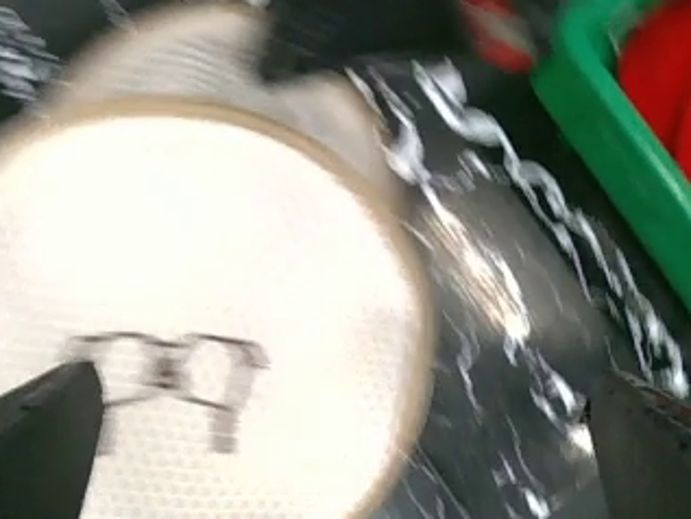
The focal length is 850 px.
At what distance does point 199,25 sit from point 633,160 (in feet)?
0.768

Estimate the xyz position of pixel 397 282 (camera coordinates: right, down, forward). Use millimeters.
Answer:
(17, 7, 270)

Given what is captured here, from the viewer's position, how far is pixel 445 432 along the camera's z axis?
1.312 feet

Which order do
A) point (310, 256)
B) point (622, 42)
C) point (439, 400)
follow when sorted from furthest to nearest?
point (622, 42) → point (439, 400) → point (310, 256)

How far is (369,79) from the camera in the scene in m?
0.427

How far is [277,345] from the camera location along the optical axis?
0.267 meters

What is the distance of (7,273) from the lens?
0.240 m

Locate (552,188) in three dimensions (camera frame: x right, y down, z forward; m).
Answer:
(0.108, -0.037, 0.444)

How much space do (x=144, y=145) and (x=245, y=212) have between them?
0.036 metres

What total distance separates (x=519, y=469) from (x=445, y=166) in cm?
15.3

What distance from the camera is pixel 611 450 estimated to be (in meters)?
0.124

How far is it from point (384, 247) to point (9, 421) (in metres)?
0.168

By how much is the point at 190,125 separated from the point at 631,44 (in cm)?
30.1

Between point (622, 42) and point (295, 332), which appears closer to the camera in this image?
point (295, 332)

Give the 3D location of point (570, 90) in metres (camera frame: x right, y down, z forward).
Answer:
(0.112, -0.084, 0.422)

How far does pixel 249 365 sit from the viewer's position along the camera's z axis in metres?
0.266

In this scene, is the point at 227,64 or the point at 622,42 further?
the point at 622,42

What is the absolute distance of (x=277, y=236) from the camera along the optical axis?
26.1 centimetres

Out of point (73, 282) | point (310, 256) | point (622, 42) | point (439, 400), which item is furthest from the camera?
point (622, 42)

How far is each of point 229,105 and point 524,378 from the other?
0.752ft

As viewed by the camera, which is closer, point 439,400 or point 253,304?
point 253,304

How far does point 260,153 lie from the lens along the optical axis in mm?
255

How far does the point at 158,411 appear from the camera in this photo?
260mm
